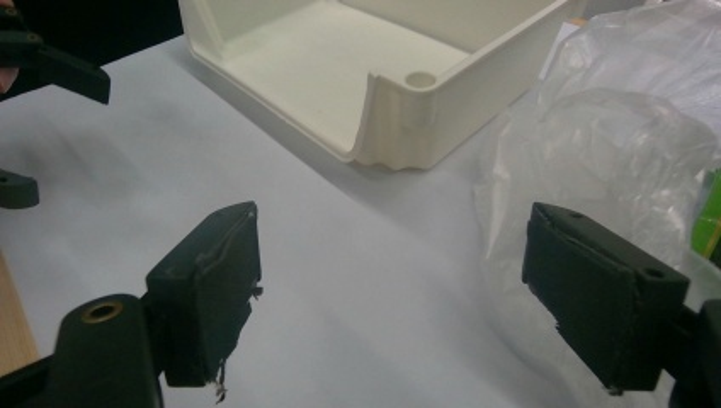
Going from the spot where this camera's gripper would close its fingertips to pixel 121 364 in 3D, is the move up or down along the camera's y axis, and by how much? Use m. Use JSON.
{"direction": "down", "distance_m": 0.016}

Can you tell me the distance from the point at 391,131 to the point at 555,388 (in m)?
0.155

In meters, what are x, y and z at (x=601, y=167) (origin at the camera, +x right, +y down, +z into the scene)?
(0.100, -0.015, 0.152)

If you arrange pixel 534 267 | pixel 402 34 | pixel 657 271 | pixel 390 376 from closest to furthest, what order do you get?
pixel 657 271 < pixel 534 267 < pixel 390 376 < pixel 402 34

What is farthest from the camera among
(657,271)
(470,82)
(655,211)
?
(470,82)

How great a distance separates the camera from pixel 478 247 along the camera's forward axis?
21.9cm

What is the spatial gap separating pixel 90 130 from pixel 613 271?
372 millimetres

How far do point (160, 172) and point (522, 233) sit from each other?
0.250 m

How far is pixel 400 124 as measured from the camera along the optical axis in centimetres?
20.8

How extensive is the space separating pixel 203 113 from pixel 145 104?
0.192 feet

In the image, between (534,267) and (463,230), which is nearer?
(534,267)

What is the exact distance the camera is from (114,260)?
9.01 inches

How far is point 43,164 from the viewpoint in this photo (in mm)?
285

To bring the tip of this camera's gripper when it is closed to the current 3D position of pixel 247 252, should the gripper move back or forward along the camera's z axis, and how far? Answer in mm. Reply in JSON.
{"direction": "back", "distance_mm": 26}

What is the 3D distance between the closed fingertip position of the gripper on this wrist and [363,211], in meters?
0.129

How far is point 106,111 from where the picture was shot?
323 millimetres

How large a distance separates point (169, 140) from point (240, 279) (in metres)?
0.258

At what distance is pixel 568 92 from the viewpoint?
0.215 m

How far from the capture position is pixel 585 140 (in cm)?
17.0

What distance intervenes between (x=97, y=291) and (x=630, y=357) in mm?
253

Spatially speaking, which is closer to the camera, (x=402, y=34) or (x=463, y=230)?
(x=463, y=230)

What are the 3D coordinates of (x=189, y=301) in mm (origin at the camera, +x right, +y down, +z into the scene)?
(-30, 17, 65)

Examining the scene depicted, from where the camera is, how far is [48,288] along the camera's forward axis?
0.718 feet

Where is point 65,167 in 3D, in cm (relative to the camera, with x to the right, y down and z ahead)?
(-22.7, -2.8, 28.2)

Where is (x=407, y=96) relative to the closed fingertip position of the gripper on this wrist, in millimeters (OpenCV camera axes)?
(15, -60, 72)

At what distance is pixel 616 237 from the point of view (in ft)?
0.252

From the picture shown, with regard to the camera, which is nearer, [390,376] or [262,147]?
[390,376]
